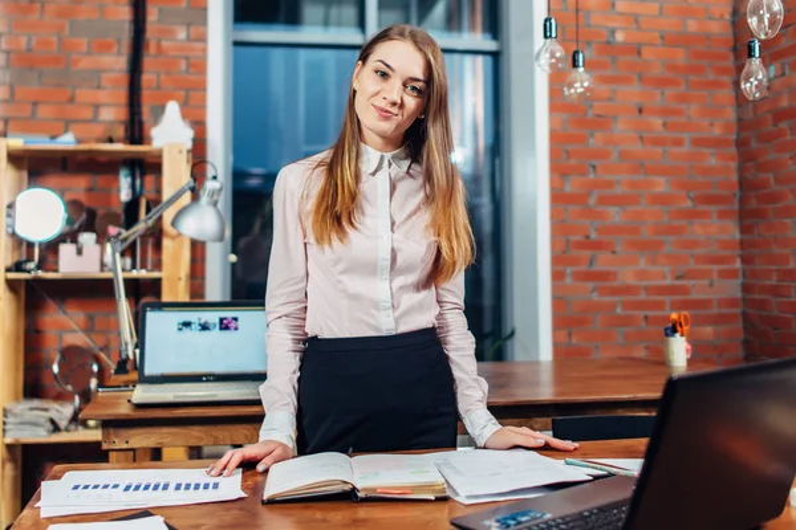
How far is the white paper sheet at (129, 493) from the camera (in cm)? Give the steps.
Opposite edges: (40, 495), (241, 478)
Real span parallel to the image plane: about 31.1 cm
Span in pixels = sqrt((241 - 40)^2 + (495 - 478)^2) = 202 px
Focal length: about 740 px
Distance = focal length * real span / span in pixels = 740 * 31.1 / 202 = 113.9 cm
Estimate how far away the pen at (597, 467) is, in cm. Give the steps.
Opposite edges: (564, 459), (637, 475)
Real span parallel to the image plane: about 12.8 cm
Span in pixels = sqrt((637 - 564)^2 + (475 - 459)^2) = 75 px
Distance = focal length * real span / span in pixels = 740 * 12.8 / 75 = 126.3 cm
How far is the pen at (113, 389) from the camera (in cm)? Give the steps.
Opposite edges: (97, 390), (133, 389)
Real span parallel to the image plane: about 11.7 cm
Span in pixels = sqrt((133 - 97)^2 + (390 - 389)^2) = 36 px
Distance = focal length * real span / span in pixels = 740 * 11.7 / 36 = 240.5 cm
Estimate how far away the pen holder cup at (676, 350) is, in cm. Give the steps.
Opposite edges: (675, 334), (677, 370)
Real span parallel to the image plane: about 13.8 cm
Span in pixels = sqrt((677 - 675)^2 + (370 - 334)^2) = 36 px
Distance = focal length * real span / span in pixels = 740 * 13.8 / 36 = 283.7 cm
